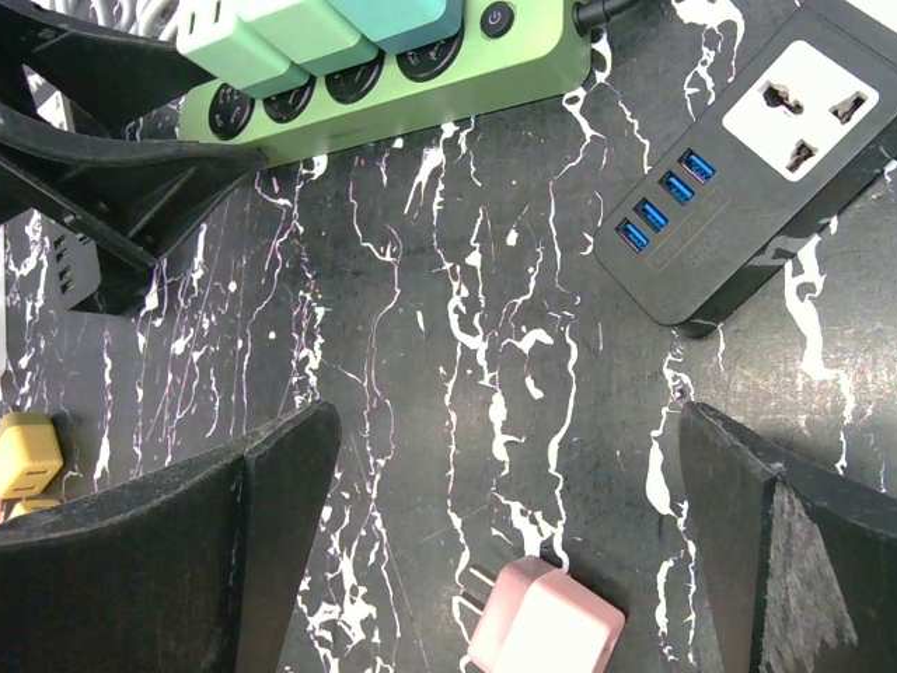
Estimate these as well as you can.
With x increasing toward the image's left edge, which of the black power strip at (864, 69) or the plug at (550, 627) has the smaller x?
the black power strip
Moving a pointer leftward across the image, is the black power strip at (864, 69) reached after the plug?
no
